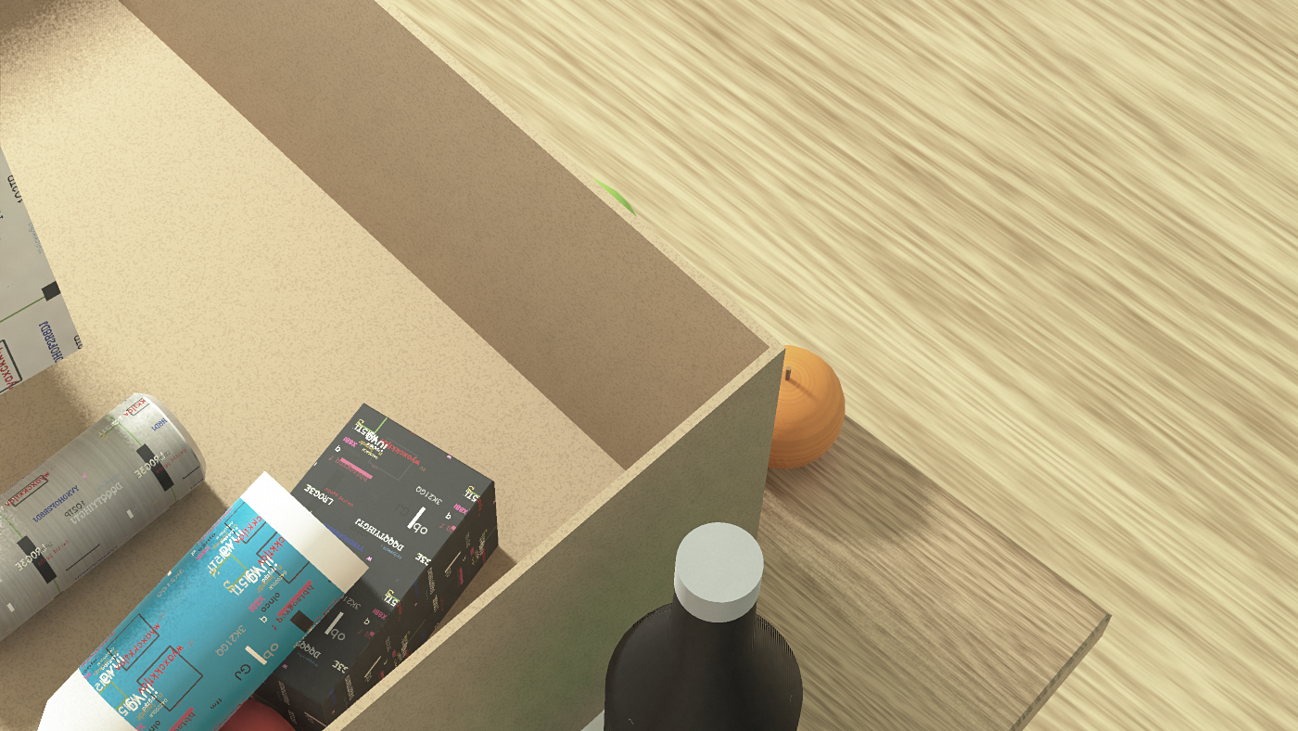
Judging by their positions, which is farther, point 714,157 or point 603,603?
point 714,157

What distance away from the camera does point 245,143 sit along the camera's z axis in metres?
1.252

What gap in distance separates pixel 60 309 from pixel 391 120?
174 millimetres

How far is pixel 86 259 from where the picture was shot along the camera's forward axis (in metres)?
1.214

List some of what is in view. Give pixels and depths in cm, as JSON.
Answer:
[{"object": "box", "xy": [406, 552], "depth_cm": 106.1}]

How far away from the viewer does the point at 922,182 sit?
7.794ft

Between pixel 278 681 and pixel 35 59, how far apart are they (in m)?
0.420

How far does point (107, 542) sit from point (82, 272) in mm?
173

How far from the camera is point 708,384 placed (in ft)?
3.337

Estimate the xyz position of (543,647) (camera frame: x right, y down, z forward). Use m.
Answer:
(-0.043, 0.116, 0.974)

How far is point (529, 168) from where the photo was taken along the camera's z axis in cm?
101.6

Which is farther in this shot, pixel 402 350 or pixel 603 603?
pixel 402 350

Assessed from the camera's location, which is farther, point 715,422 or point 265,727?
point 265,727

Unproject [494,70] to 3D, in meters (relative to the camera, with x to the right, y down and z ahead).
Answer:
(-0.158, -0.301, 2.429)

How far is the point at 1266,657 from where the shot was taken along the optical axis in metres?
2.131

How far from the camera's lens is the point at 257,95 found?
1.222 metres

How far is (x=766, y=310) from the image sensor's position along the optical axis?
2.297 meters

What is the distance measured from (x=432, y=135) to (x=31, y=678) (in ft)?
1.026
